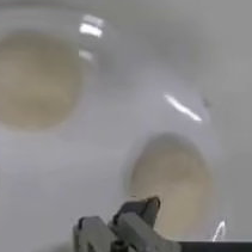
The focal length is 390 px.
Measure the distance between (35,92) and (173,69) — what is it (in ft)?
0.431

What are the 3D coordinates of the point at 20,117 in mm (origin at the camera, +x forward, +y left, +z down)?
(344, 82, -7)

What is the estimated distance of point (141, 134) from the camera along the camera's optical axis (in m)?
0.378

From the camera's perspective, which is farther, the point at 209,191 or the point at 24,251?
the point at 209,191

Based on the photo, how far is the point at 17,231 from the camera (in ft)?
1.086

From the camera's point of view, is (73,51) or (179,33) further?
(179,33)

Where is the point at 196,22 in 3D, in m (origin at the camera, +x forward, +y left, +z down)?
(0.425, -0.078, -0.115)

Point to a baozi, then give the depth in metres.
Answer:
(171, 175), 0.382 metres

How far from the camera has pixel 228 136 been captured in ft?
1.338

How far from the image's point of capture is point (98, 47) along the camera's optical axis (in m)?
0.374

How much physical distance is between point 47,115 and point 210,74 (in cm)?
17.6

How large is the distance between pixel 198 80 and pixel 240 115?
65mm

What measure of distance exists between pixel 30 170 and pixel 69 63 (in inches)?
3.80

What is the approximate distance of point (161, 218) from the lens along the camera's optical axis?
1.217 feet

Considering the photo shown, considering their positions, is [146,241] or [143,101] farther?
[143,101]

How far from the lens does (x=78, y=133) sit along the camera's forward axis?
1.178 feet

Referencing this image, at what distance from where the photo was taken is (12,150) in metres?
0.339

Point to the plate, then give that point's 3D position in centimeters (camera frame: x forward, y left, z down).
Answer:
[106,130], at (36.8, 1.5, 0.4)

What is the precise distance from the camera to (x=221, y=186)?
39.7cm
